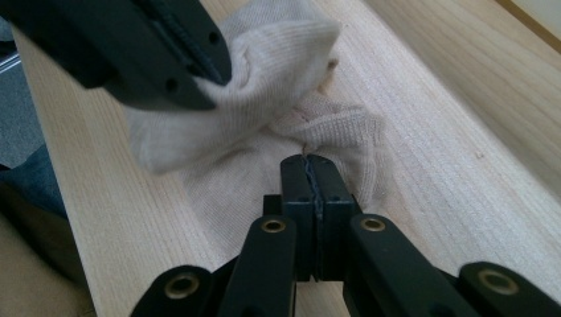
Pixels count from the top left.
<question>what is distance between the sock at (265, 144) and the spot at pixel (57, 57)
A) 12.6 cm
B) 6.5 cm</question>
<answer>B</answer>
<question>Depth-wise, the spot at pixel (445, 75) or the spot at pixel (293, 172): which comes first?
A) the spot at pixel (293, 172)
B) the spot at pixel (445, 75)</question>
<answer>A</answer>
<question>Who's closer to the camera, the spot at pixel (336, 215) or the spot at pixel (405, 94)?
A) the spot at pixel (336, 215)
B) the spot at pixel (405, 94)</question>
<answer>A</answer>
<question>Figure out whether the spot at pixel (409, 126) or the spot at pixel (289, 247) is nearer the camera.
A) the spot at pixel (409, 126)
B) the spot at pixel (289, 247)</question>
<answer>B</answer>
